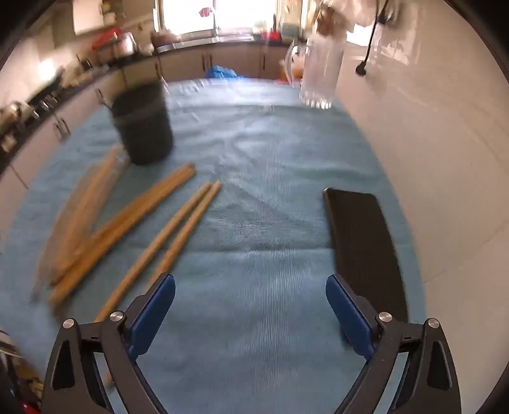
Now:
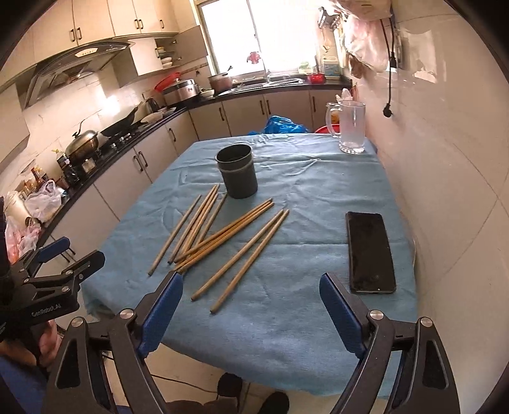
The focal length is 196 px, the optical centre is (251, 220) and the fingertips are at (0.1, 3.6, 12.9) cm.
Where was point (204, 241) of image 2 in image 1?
[83, 247]
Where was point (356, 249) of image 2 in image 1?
[348, 254]
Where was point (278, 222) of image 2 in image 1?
[202, 207]
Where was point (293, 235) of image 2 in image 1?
[229, 233]
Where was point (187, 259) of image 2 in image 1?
[66, 280]
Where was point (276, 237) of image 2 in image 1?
[198, 238]
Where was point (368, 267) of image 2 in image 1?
[368, 286]
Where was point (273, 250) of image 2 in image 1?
[193, 266]
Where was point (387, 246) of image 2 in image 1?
[392, 251]
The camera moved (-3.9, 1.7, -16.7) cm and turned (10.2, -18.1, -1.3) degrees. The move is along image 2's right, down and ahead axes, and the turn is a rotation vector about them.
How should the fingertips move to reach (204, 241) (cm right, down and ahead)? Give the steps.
Same point in image 1: (83, 247)
Lens distortion: too large to triangulate
Estimated depth: about 35.6 cm
Right of the camera: about -8.7 cm
Down from the camera: about 4.1 cm
Offset = (right, down, depth) - fingertips = (-8.7, 4.1, 35.6) - (0.1, 3.6, 12.9) = (-8.8, 0.5, 22.7) cm
Would closing now pinch that exact spot? no
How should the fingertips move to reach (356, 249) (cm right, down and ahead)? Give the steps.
Same point in image 1: (348, 254)
Lens distortion: significant, but it mostly cancels in the depth
Without the rotation = (348, 254) rotated by (-10.2, 18.1, 1.3) degrees = (451, 310)
Shift in x = 451 - 356 = 95 px
Pixels from centre = 451 - 251 = 200 px
Depth = (focal length * move right - pixels from centre * move ahead) / shift = (196 * (-3.9) - 200 * (-16.7)) / 95 = (-764.4 - (-3340)) / 95 = 2575.6 / 95 = 27.1 cm
Right of the camera: about 16.5 cm
Down from the camera: about 4.6 cm
Offset = (right, down, depth) - fingertips = (16.5, 4.6, 27.1) - (0.1, 3.6, 12.9) = (16.4, 1.0, 14.2) cm
Would closing now pinch that exact spot? no
